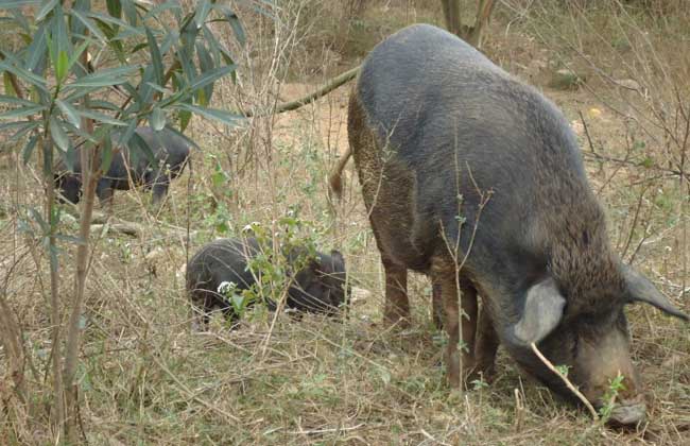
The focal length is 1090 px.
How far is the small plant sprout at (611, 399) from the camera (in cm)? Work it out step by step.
Opposite edges: (620, 371), (603, 421)
Actual size: about 21.1 cm
Size in pixels = sqrt((620 - 603)^2 + (421 - 371)^2) = 53 px
Depth = focal length * actual size / size in pixels = 1090 * 21.1 / 53 = 433.9 cm
